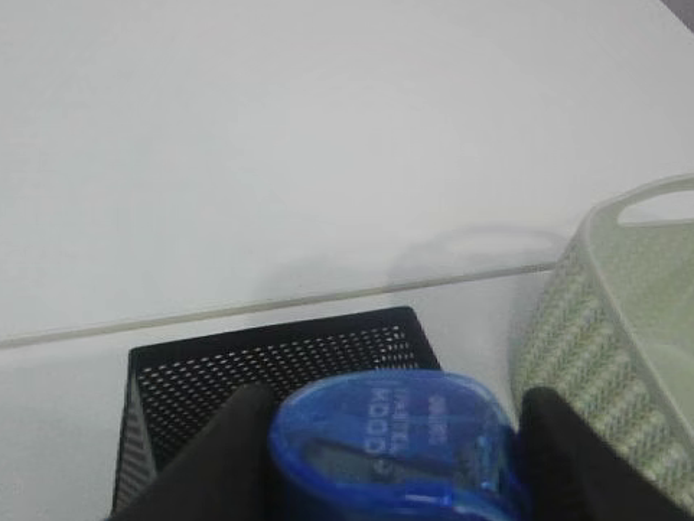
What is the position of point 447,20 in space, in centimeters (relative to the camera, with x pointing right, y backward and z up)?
(7.6, -52.7, 17.9)

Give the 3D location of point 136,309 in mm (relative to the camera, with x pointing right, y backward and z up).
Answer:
(-83, -287, -19)

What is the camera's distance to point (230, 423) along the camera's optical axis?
0.341ft

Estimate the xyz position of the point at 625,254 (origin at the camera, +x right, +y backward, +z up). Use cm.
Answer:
(12.2, -30.6, 0.3)

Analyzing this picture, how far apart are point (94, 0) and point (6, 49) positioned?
70 mm

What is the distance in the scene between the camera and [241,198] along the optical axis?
13.54 inches

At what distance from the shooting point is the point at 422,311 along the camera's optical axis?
0.33 metres

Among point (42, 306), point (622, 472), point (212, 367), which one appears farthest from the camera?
point (42, 306)

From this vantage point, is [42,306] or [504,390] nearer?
[42,306]

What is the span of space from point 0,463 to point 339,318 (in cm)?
13.3

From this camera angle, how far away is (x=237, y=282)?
1.020 ft

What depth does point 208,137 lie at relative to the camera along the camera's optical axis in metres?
0.36

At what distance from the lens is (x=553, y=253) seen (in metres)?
0.39

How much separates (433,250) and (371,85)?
133mm

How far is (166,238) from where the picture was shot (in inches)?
12.41

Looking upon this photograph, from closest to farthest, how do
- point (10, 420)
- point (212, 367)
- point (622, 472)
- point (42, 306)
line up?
point (622, 472) < point (212, 367) < point (10, 420) < point (42, 306)

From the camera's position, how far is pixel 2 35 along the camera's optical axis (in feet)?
1.22

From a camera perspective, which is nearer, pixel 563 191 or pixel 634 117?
pixel 563 191

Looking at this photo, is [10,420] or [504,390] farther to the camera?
[504,390]

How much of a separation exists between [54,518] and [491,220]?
0.839ft

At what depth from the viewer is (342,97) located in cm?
42.3

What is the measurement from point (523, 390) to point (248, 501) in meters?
0.22

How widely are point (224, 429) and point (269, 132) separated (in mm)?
296
